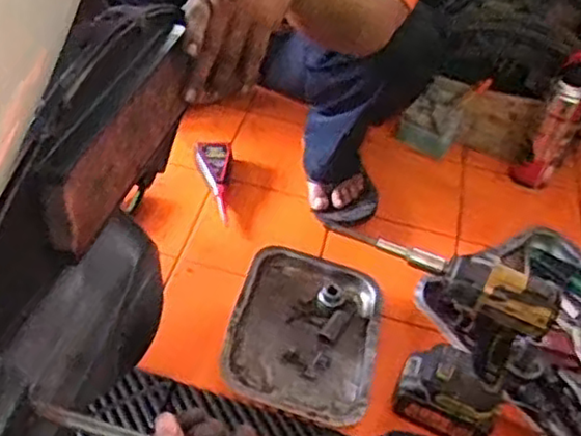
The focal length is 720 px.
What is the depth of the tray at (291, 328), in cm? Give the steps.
Opposite edges: (229, 319), (375, 367)
Physical size ≈ 20.4 cm
Size in the image = sqrt((375 - 229)^2 + (367 - 319)^2) = 154 px
Depth = focal length * physical size / size in the image = 720 * 20.4 / 154 = 95.4 cm
